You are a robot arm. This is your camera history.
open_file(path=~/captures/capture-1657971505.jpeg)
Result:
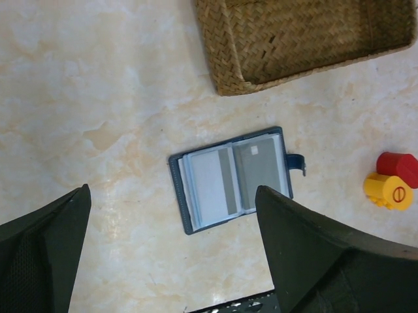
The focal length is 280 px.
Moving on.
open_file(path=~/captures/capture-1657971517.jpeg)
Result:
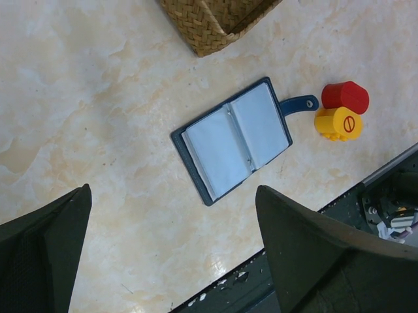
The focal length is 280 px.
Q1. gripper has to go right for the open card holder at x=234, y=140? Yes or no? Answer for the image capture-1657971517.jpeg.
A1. Yes.

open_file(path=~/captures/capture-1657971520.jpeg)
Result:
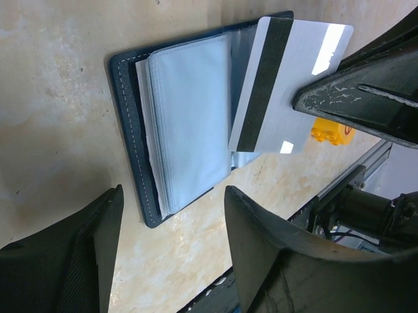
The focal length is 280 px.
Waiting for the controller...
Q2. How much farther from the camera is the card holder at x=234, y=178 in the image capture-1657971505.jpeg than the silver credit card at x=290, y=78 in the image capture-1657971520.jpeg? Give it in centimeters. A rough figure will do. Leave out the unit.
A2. 19

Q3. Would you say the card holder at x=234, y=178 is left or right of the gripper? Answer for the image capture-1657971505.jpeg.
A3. right

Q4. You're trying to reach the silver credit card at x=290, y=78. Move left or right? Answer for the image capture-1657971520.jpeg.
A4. right

